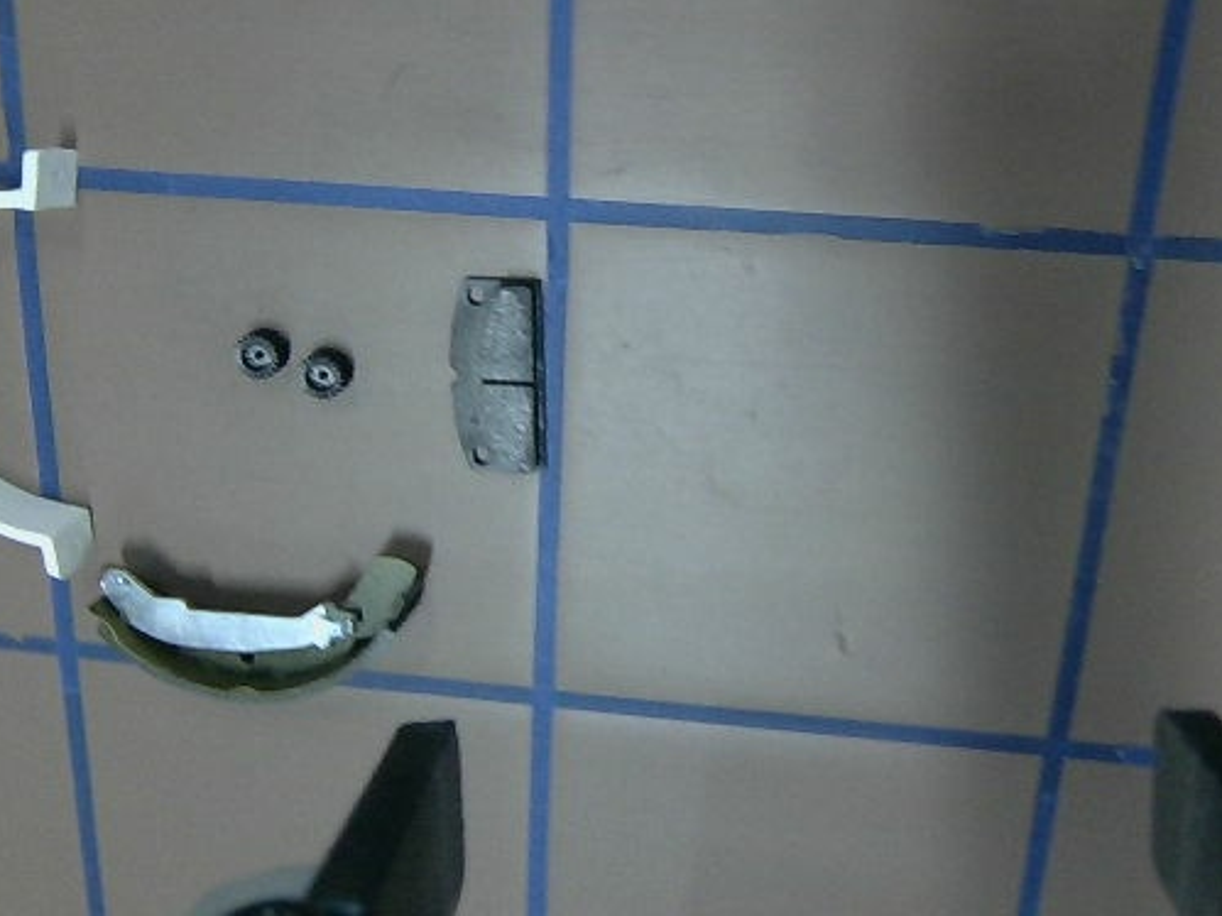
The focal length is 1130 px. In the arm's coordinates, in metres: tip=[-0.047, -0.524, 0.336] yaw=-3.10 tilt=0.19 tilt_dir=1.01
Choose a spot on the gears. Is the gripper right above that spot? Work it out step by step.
Gears: at (331, 373)
Where the gripper would land: (824, 262)
Error right in the picture ≈ -0.221 m
Error up in the picture ≈ -0.052 m
Picture right, in the arm's axes = (cos(yaw), sin(yaw)) = (cos(-3.10), sin(-3.10)) = (-0.999, -0.042)
Picture up, in the arm's axes = (-sin(yaw), cos(yaw)) = (0.042, -0.999)
Move = error right × picture right + error up × picture up = -0.221 × (-0.999, -0.042) + (-0.052) × (0.042, -0.999) = (0.219, 0.061) m
Target = tip + move = (-0.047, -0.524) + (0.219, 0.061) = (0.172, -0.463) m
Length of the move = √(0.219² + 0.061²) = 0.227 m
Lined up (within 0.02 m)? 0.227 ≥ 0.02, so no
